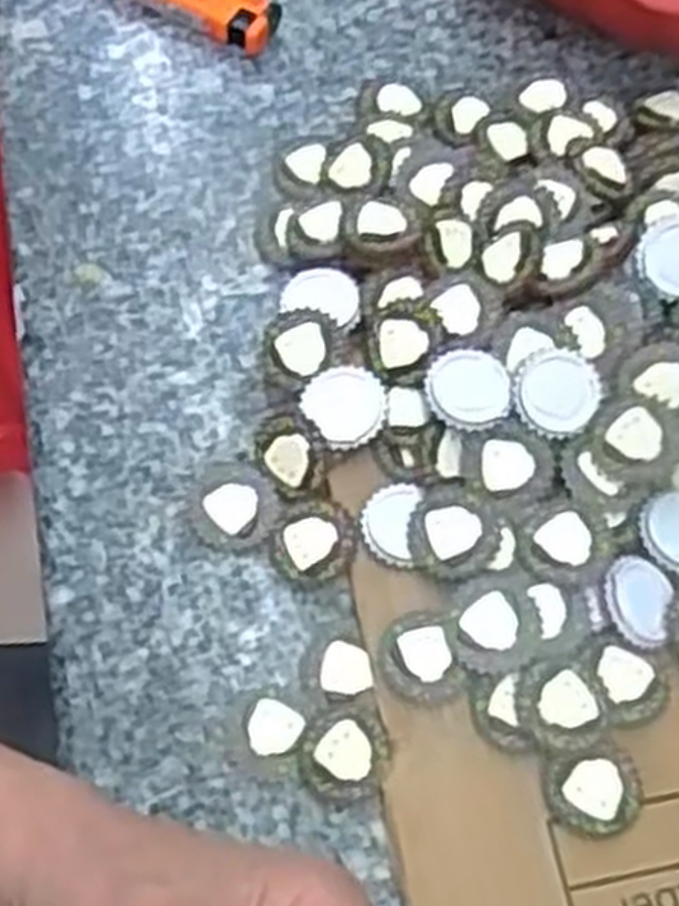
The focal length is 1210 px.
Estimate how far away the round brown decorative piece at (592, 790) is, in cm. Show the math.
Opposite edges: (544, 790), (640, 790)
Physical size ~ 2.8 cm
Size in pixels = 640 - 544 = 96 px
Distance = focal length * physical size / size in pixels = 1210 * 2.8 / 96 = 35.3 cm
